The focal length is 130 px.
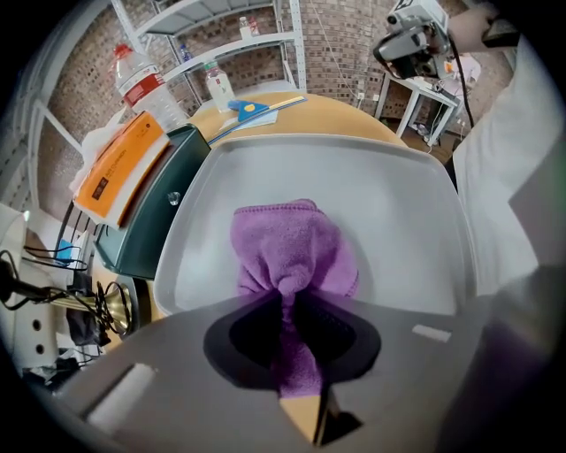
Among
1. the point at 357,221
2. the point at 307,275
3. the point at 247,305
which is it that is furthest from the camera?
the point at 357,221

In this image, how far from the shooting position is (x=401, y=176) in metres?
0.148

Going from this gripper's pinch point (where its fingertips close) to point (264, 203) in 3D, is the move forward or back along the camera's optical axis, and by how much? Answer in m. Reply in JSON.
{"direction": "forward", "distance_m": 0.048}

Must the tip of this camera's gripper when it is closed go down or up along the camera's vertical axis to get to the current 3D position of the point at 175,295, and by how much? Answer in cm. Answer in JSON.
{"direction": "down", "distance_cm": 3.5}

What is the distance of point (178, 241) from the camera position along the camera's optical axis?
5.65 inches

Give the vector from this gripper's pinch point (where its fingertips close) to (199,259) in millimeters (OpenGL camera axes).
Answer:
(-114, 11, -32)

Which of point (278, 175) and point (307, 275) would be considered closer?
point (307, 275)

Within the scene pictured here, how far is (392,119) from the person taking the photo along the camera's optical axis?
1.181m

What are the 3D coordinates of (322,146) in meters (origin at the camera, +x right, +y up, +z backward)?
(0.053, 0.117, -0.179)

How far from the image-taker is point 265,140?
0.608ft

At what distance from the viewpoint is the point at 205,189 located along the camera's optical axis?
0.178 metres

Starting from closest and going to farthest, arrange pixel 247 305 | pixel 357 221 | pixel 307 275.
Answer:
pixel 247 305 → pixel 307 275 → pixel 357 221

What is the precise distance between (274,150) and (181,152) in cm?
14.4

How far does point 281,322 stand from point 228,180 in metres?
0.184

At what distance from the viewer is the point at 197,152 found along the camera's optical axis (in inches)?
7.22

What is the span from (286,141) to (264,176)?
70mm

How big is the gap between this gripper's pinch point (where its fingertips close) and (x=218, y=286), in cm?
8.5

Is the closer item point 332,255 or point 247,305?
point 247,305

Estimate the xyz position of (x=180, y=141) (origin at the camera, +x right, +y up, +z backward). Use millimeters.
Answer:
(-178, 140, -166)

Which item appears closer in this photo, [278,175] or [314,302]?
[314,302]

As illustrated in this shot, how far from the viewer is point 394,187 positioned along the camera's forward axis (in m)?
0.143

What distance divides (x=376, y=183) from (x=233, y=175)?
0.197 m

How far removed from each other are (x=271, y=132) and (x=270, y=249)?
260 mm

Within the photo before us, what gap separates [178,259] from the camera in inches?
5.49

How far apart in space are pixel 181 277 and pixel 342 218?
0.673 ft

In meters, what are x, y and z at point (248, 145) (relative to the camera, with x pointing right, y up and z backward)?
(-0.062, 0.130, -0.195)

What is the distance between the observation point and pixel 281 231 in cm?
9.7
